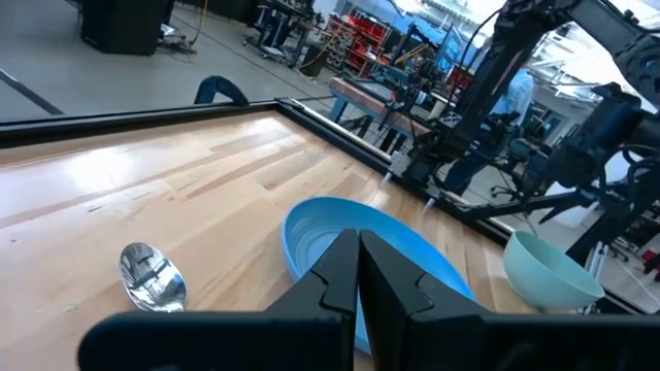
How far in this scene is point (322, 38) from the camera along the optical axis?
448.1cm

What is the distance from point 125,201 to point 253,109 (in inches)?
16.54

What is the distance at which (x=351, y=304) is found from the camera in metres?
0.061

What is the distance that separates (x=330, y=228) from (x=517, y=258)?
307 mm

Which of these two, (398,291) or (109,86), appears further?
(109,86)

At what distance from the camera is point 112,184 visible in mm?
337

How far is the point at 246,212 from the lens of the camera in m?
0.402

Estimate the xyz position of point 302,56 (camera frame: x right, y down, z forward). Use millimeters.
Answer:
(-420, -1842, 4654)

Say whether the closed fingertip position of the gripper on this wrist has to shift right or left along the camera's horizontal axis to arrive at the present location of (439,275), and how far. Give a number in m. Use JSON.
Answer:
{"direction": "right", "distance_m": 0.132}

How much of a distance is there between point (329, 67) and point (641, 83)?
4.410 metres

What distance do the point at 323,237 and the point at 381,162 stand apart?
39.8cm

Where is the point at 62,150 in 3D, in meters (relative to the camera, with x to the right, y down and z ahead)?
(-0.283, -0.039, 0.345)

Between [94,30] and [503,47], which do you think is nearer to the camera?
[503,47]

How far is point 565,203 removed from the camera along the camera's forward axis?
633 millimetres

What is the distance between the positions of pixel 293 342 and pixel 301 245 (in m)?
0.344

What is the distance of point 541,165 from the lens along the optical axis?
0.520 meters

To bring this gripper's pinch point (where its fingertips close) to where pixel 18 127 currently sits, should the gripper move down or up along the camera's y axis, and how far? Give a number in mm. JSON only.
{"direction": "up", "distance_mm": 78}

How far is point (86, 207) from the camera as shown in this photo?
0.298 metres

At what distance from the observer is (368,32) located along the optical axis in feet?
13.877

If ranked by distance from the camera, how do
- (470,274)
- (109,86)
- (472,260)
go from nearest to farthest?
(470,274), (472,260), (109,86)

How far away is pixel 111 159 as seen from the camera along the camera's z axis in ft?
1.218

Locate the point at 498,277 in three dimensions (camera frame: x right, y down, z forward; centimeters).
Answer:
(28.4, 15.4, 56.7)

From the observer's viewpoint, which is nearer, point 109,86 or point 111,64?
point 109,86

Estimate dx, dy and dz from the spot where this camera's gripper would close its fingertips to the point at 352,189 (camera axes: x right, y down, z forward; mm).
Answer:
(25, -17, 501)

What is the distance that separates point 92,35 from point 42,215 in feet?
11.550

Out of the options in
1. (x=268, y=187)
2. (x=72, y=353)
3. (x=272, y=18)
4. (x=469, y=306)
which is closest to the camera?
(x=469, y=306)

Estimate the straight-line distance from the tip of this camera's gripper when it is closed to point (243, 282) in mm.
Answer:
228
